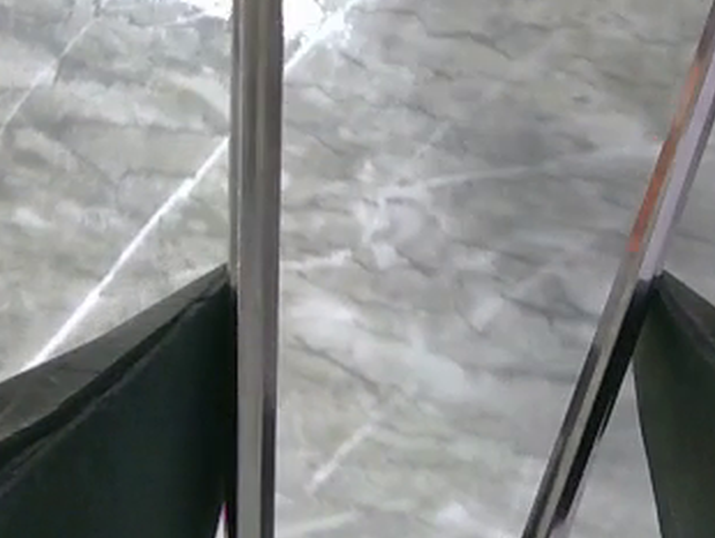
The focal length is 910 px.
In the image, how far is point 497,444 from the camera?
239 millimetres

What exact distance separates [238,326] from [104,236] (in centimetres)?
10.2

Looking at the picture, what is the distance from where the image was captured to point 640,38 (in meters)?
0.182

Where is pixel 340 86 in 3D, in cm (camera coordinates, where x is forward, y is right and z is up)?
(20.1, -0.4, 4.1)

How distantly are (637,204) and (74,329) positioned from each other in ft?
0.483

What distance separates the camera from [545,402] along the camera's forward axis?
230 mm

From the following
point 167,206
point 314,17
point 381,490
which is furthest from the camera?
point 381,490

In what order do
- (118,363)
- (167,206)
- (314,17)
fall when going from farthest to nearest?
(167,206) > (314,17) > (118,363)

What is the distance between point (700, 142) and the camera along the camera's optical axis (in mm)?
189

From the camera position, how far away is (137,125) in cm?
21.6

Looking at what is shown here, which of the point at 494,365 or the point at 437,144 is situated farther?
the point at 494,365

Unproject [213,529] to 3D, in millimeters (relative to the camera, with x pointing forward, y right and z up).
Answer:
(133, -20, -36)

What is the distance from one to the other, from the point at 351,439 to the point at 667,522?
13.5cm

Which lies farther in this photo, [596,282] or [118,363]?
[596,282]

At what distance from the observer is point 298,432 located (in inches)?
9.85

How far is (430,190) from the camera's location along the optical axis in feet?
0.684

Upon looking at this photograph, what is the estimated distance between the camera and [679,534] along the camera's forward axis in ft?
0.372

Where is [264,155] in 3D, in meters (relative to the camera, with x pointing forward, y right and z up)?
(0.212, -0.021, 0.026)

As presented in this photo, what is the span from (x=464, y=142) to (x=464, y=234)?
0.076 ft

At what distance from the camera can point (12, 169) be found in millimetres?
229

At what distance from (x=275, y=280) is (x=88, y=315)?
5.2cm

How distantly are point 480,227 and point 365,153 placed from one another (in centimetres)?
3.2

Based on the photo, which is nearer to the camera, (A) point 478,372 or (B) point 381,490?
(A) point 478,372
